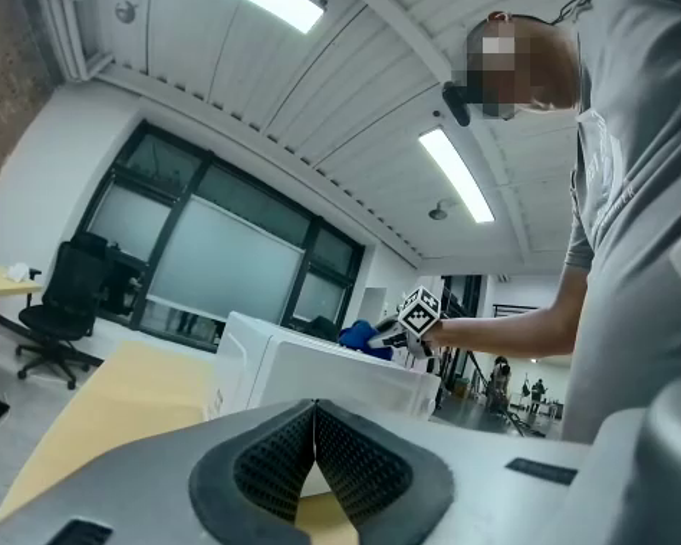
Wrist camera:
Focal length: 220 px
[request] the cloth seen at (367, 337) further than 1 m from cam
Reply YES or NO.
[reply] NO
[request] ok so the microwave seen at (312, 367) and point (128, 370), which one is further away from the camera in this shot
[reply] point (128, 370)
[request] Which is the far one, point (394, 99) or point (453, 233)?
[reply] point (453, 233)
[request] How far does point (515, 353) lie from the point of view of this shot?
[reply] 0.35 m
